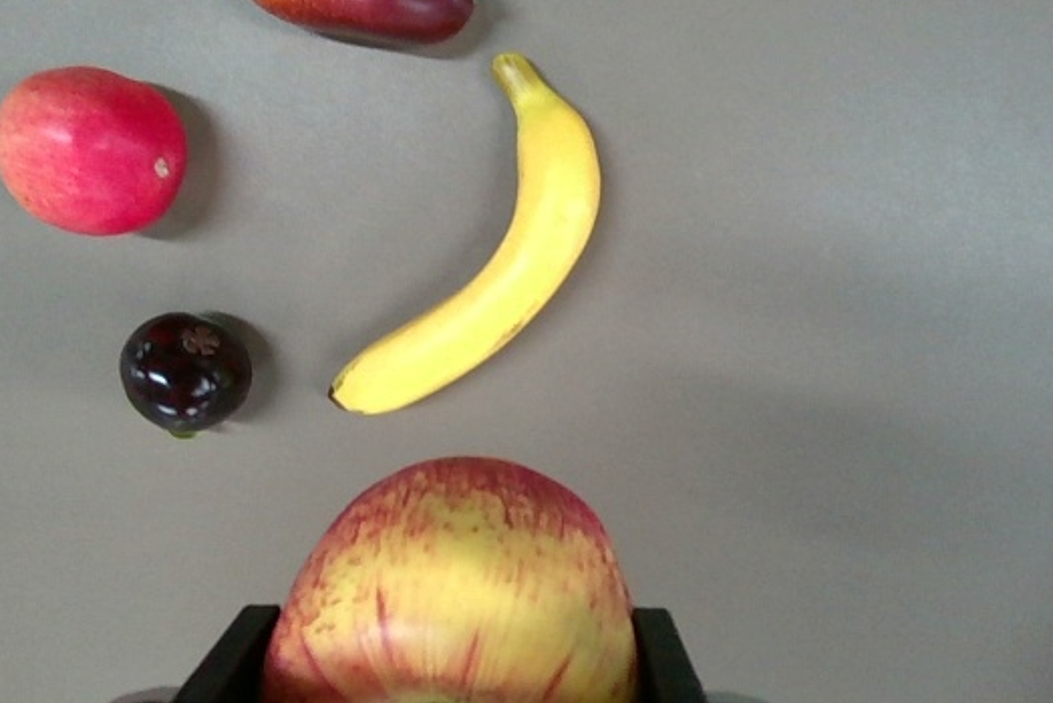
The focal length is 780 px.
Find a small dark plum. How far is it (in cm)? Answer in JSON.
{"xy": [186, 371], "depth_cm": 37.1}
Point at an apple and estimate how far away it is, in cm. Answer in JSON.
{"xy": [447, 621], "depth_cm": 12.4}
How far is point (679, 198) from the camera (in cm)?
38.5
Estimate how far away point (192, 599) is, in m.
0.46
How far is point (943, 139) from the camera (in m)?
0.37
